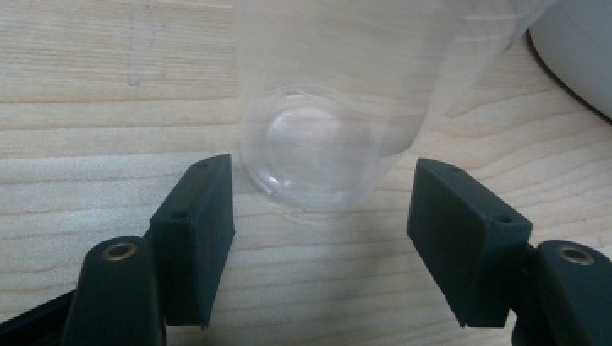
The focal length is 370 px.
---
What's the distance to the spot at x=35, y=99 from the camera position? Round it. Close to 12 cm.
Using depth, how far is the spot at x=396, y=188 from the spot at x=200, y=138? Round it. Straight line: 7 cm.
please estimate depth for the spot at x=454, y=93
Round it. It's about 16 cm away.
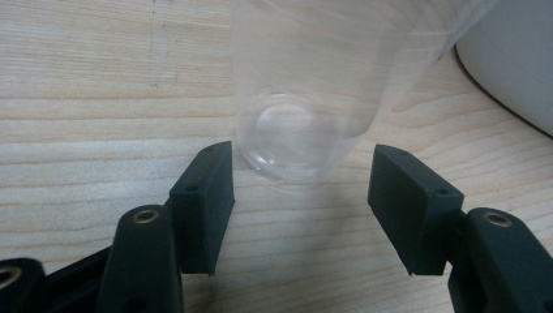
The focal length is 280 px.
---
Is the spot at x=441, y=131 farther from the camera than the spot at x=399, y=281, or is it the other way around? Looks like the spot at x=441, y=131.
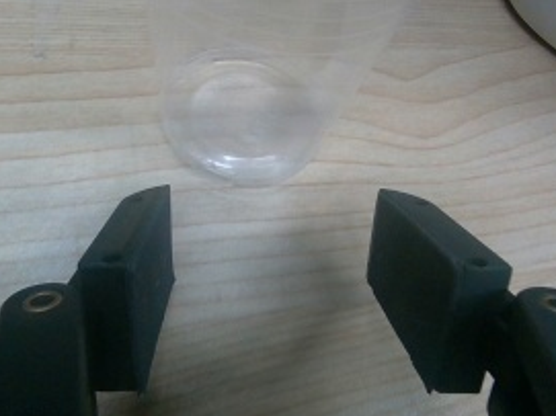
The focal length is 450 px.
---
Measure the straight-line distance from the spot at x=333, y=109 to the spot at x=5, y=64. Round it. ~10 cm
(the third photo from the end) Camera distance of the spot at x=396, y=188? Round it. 13 cm from the camera.
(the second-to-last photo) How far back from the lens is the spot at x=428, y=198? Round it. Somewhere near 7 cm.
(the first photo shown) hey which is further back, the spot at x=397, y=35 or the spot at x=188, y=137 The spot at x=397, y=35 sits farther back.
